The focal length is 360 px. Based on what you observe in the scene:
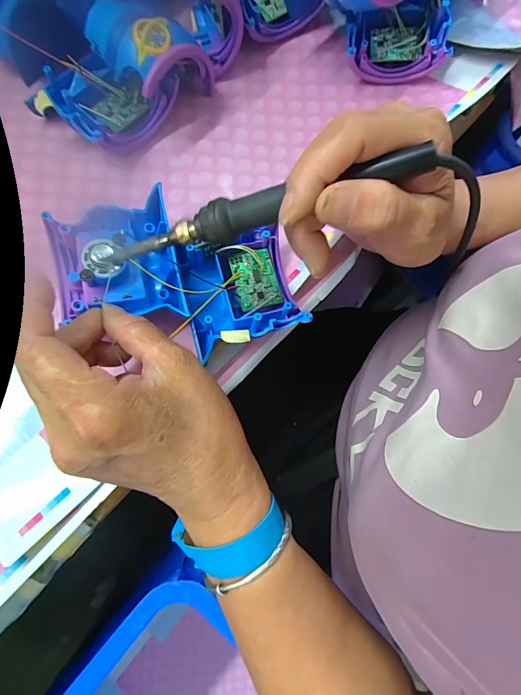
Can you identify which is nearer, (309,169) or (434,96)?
(309,169)

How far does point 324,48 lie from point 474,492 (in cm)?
37.8

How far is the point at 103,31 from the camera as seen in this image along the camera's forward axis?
0.26 metres

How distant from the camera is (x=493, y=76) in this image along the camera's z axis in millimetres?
310

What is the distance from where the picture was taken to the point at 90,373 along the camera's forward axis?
158 mm

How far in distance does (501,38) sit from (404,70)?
11.1 cm

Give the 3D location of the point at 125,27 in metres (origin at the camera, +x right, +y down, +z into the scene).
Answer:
(-0.095, -0.223, 0.254)

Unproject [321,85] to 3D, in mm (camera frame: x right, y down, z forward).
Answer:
(55, -234, 325)

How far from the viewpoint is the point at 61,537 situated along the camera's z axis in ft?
0.75

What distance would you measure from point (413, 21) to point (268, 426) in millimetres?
379

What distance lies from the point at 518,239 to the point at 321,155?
0.484ft

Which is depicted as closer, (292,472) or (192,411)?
(192,411)

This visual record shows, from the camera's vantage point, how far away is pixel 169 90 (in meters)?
0.28

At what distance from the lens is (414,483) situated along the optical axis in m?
0.19

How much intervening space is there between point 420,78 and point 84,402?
370 millimetres

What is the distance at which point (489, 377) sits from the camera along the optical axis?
199 millimetres

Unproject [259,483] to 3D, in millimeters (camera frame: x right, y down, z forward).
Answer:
(-1, 76, 204)

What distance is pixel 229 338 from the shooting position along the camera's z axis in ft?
0.76

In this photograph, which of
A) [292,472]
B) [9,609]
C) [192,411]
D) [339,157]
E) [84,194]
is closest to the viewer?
[339,157]

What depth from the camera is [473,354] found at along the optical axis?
0.702ft

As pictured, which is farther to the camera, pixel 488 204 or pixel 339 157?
pixel 488 204

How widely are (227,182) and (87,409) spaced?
22.2cm

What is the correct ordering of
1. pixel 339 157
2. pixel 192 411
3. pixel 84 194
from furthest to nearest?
pixel 84 194, pixel 192 411, pixel 339 157
